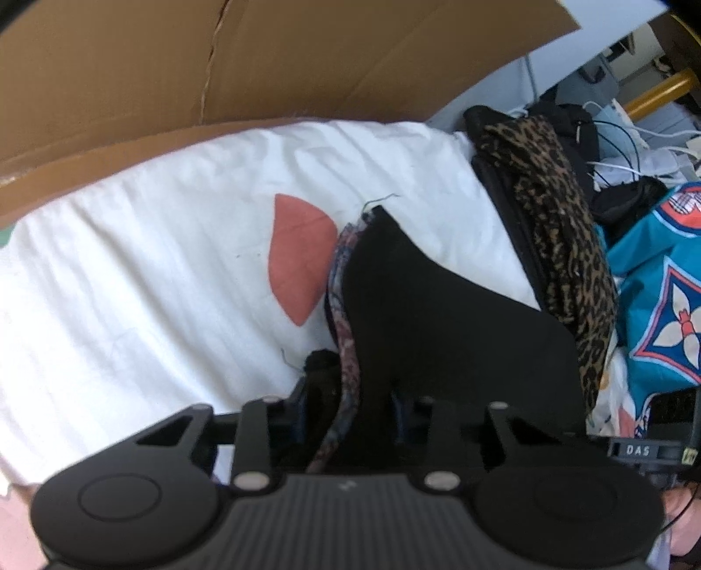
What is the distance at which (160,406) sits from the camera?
14.0cm

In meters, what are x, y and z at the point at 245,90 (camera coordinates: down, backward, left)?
(-0.143, -0.171, 0.068)

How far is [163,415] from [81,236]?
0.113 m

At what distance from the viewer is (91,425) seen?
0.388 ft

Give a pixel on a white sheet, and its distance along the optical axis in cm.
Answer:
(154, 272), 15.5 cm

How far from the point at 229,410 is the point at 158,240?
0.102 meters

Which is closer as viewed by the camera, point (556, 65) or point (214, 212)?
point (214, 212)

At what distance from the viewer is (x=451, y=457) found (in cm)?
6.5

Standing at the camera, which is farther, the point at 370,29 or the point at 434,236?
the point at 434,236

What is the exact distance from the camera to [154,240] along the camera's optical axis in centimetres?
15.7

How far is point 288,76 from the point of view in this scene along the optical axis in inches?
6.76

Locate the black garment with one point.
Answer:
(438, 316)

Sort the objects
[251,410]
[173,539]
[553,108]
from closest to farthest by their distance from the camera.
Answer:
[173,539] < [251,410] < [553,108]

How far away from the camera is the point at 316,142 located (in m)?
0.207

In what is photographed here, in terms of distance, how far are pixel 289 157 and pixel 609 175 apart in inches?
25.95

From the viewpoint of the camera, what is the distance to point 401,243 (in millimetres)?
197

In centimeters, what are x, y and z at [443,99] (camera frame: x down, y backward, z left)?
(-19.4, -24.8, -8.9)

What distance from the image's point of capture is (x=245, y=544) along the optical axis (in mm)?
40

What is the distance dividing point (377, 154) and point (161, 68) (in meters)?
0.165
